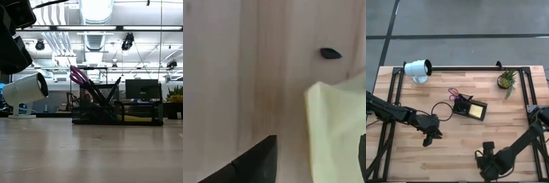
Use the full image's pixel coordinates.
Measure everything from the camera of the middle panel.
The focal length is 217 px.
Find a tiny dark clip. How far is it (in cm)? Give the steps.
Location: (331, 54)
Edge pixels: (319, 53), (339, 53)
Span in pixels = 339 - 319 = 20 px
Actual span ~ 1.2 cm
Distance from the camera = focal length * actual span / span in pixels = 217 * 1.2 / 20 = 13.0 cm
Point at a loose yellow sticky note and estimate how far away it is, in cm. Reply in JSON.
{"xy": [346, 140], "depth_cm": 13.0}
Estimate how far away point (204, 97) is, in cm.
12.0
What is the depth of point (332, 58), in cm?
12.6
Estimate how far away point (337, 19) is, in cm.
12.4
